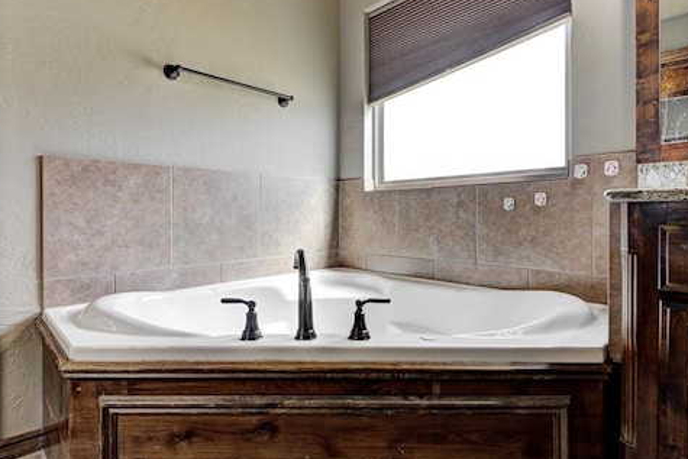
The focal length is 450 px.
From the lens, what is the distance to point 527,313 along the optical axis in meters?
1.64

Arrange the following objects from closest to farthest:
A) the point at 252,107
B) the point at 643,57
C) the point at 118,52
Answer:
the point at 643,57, the point at 118,52, the point at 252,107

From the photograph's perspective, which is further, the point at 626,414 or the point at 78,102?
the point at 78,102

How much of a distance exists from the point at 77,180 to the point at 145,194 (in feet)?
0.84

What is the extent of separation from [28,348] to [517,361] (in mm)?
1622

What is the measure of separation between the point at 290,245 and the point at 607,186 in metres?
1.45

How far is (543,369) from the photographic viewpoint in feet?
3.65

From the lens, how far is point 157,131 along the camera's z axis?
1.89 metres

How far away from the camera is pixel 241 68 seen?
2.18 metres

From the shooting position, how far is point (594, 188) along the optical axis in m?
1.65

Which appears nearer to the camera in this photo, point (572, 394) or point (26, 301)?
point (572, 394)

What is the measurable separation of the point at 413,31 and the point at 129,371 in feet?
6.56

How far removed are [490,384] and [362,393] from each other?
12.2 inches

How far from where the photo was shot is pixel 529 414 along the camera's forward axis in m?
1.13

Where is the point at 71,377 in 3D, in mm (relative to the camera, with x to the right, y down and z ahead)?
(-657, 356, 1060)

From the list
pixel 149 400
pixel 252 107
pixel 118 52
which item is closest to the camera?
pixel 149 400

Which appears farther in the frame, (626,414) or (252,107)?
(252,107)

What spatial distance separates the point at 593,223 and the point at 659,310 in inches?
26.6

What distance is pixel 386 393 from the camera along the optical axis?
1.11 metres

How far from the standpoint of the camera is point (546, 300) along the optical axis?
1.59 m

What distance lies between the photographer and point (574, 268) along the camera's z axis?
5.64ft

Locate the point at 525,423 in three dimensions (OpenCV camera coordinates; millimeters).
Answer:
(441, 476, 1127)

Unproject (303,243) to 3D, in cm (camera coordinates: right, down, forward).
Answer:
(-22, 8, 245)
